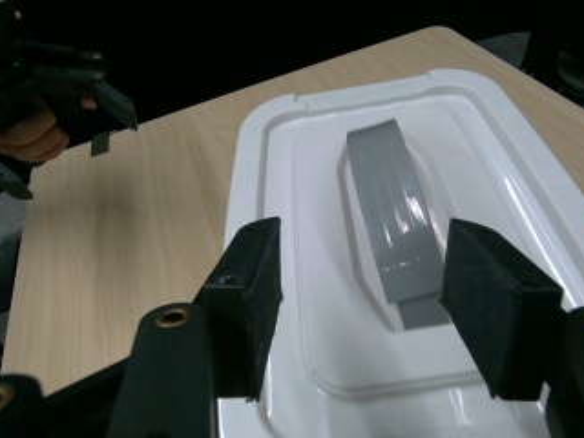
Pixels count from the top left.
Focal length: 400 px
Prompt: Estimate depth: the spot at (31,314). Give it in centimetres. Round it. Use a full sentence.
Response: Measured from the camera, the spot at (31,314) is 37 centimetres away.

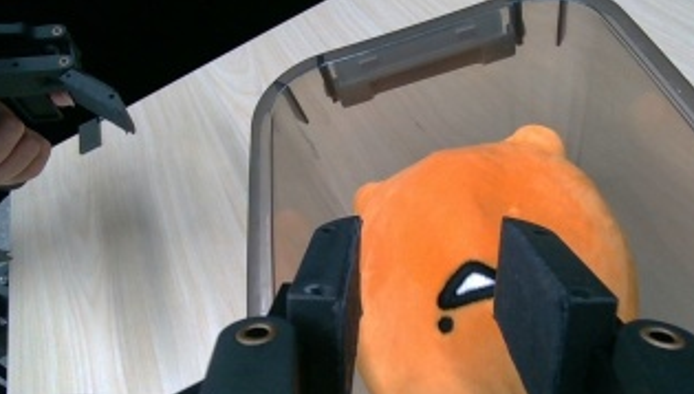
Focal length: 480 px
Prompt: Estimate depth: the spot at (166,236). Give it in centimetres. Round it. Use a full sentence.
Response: Measured from the camera, the spot at (166,236) is 38 centimetres away.

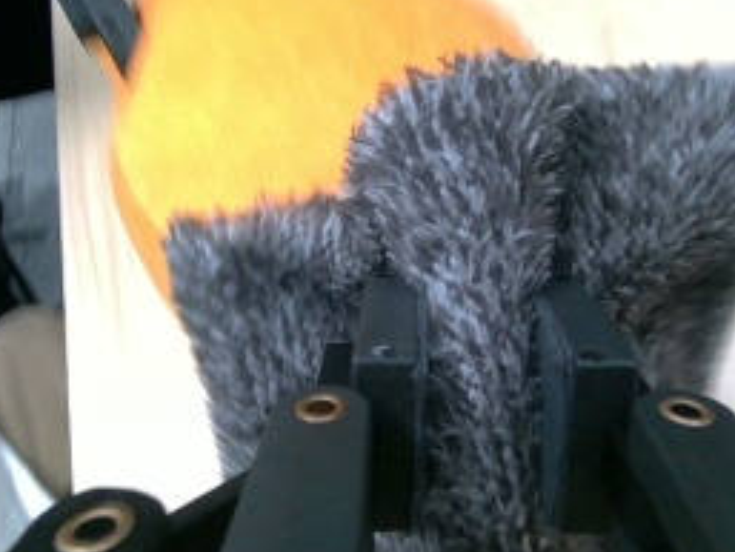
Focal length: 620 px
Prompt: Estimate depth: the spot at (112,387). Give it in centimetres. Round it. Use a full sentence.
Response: Measured from the camera, the spot at (112,387) is 21 centimetres away.

